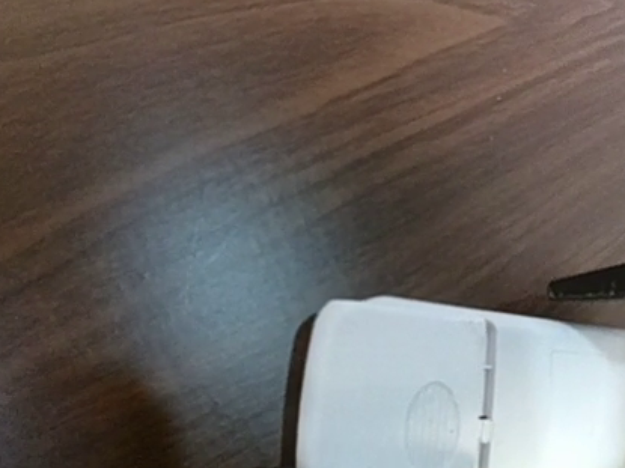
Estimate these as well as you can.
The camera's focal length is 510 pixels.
Q1. Estimate the distance from the camera to the spot at [86, 154]. (Unit: cm)
A1. 10.7 cm

Q2. So is the spot at [503, 160] further from the camera than 30 cm, would you say?
A2. No

Q3. How much distance separates the camera from the spot at [36, 5], in cm?
A3. 11.1 cm

Q4. How far is the spot at [240, 399] from me, looking through this camera, in cm?
A4. 10.4 cm

